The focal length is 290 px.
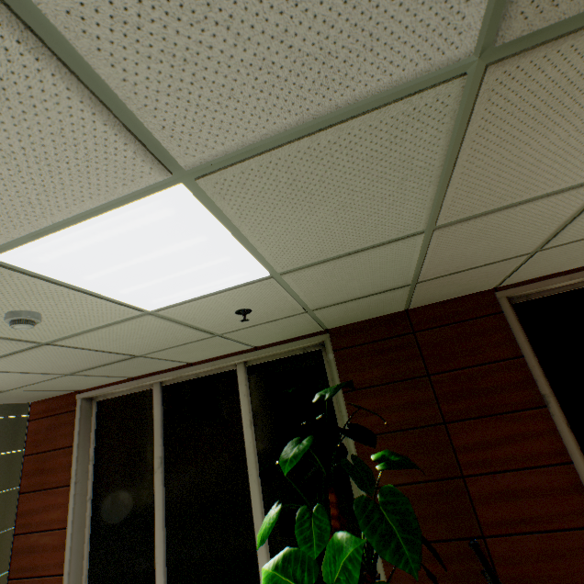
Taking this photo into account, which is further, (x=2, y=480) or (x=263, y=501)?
(x=2, y=480)

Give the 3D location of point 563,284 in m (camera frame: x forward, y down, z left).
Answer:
(3.29, -0.09, -3.04)

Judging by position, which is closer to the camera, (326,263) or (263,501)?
(326,263)

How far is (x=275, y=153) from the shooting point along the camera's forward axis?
3.40 ft

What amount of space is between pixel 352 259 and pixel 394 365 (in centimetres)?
200

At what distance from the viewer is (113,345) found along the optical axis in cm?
277

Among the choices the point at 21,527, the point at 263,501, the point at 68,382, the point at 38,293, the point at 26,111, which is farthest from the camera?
the point at 21,527

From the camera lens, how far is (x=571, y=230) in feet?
7.17

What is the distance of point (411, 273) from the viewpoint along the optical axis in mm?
2418

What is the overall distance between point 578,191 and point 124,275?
2602mm

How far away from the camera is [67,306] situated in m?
1.84

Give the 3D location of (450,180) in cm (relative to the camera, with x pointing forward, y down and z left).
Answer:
(136, -52, -74)

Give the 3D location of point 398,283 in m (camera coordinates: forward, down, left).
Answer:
(2.60, -0.08, -0.95)

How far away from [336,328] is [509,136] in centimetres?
284

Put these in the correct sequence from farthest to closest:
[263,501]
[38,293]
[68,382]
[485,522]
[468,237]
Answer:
1. [68,382]
2. [263,501]
3. [485,522]
4. [468,237]
5. [38,293]

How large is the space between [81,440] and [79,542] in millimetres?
1267

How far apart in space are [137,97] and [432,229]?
1.63 m

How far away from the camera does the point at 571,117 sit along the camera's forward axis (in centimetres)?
113

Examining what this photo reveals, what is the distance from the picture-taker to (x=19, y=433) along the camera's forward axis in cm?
455

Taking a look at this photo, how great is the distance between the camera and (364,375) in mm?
3510

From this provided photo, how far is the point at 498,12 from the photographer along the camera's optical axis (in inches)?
30.0

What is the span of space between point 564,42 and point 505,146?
39cm

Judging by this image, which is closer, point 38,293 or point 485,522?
point 38,293
